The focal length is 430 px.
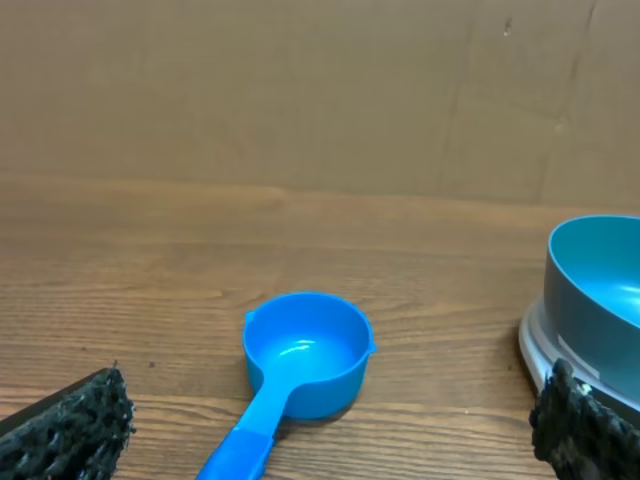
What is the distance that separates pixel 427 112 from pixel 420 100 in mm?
19

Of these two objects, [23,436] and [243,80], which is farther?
[243,80]

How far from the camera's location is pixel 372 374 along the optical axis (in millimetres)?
325

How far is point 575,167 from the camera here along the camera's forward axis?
0.592m

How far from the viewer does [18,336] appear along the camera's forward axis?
350 mm

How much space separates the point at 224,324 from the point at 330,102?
0.337m

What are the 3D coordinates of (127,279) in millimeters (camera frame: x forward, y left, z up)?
(420, 182, -37)

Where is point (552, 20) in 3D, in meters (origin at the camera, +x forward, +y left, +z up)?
(0.508, -0.283, 0.267)

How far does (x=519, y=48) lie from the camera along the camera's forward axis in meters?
0.524

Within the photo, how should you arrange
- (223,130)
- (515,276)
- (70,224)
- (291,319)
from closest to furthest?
(291,319)
(515,276)
(70,224)
(223,130)

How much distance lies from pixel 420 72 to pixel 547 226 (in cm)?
25.8

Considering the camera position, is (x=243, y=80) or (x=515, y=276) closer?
(x=515, y=276)

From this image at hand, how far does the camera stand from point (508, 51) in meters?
0.527

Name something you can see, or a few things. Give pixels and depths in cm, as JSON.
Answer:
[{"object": "small blue handled scoop", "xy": [295, 367], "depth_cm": 32.2}]

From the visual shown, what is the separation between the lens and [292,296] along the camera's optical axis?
12.87 inches

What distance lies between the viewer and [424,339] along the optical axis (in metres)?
0.360

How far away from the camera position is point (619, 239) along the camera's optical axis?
0.340 meters

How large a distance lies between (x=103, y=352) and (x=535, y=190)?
573 mm
